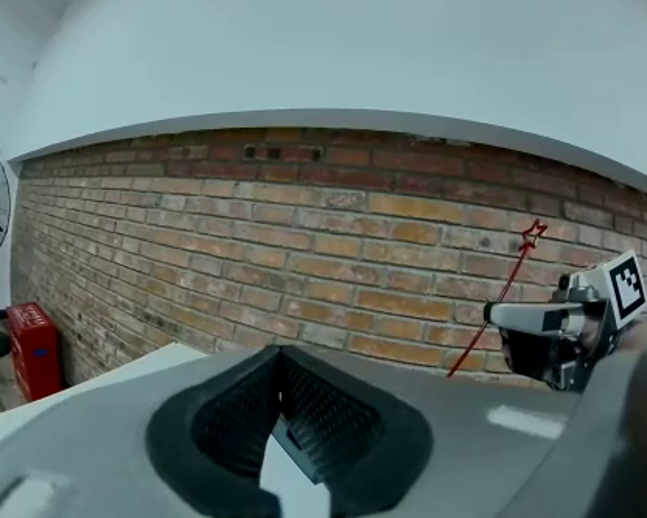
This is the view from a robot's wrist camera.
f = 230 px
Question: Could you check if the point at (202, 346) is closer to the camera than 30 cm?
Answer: no

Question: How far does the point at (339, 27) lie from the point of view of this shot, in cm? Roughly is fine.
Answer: 42 cm

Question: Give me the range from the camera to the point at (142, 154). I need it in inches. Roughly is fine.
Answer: 26 in

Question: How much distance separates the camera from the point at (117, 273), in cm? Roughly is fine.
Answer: 70 cm

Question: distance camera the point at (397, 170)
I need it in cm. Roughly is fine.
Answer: 56 cm

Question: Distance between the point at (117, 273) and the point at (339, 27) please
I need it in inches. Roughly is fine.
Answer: 43 in

